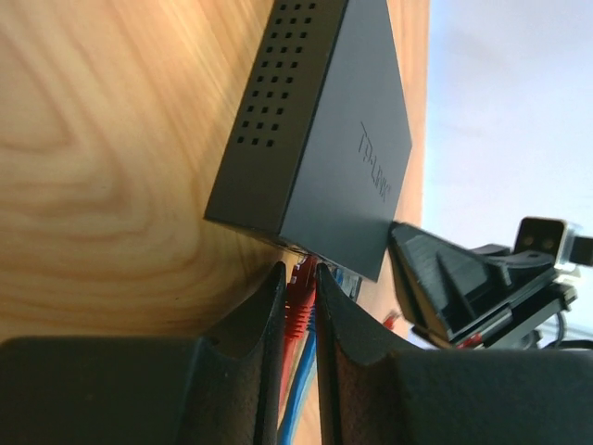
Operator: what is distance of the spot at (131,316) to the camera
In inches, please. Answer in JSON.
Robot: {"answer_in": 3.4}
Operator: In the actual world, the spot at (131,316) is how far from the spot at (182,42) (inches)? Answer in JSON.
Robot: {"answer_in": 2.6}
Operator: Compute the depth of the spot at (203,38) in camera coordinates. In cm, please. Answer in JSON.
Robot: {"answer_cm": 9.0}
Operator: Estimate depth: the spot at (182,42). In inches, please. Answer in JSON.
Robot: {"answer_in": 3.3}
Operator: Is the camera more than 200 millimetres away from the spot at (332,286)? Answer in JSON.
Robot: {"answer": false}
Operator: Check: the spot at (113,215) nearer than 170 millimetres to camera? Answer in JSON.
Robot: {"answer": true}
